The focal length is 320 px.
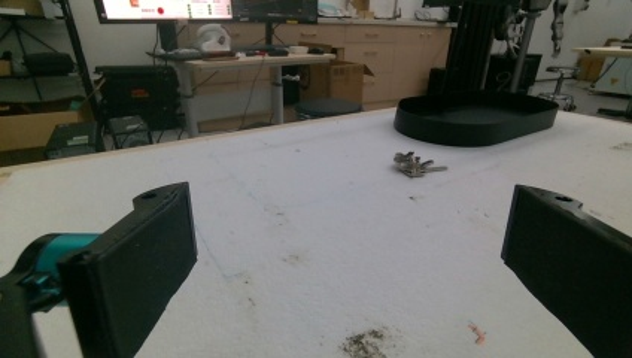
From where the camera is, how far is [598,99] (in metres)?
3.692

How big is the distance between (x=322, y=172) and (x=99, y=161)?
243 mm

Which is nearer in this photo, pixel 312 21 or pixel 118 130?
pixel 118 130

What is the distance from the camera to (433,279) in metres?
0.192

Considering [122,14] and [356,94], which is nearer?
[122,14]

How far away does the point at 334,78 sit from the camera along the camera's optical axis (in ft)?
7.656

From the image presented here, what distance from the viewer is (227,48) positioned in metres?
1.757

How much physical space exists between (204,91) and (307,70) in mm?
825

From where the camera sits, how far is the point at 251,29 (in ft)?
7.107

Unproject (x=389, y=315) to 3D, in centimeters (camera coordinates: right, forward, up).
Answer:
(3.8, 16.8, -7.1)

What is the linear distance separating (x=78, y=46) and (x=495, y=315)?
2322mm

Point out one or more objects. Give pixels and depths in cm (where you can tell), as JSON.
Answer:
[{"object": "mat", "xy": [365, 340], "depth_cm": 15.4}, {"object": "tray", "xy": [477, 117]}, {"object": "keys", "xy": [415, 164], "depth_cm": 34.6}]

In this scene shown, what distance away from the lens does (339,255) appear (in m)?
0.212

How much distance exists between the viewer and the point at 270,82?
2127mm

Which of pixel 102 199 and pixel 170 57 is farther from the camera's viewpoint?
pixel 170 57

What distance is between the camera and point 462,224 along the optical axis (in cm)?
24.7

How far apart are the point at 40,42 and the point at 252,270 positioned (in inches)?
117.37

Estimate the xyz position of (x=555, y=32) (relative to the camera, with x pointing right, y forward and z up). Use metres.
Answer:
(2.402, 3.222, 1.476)
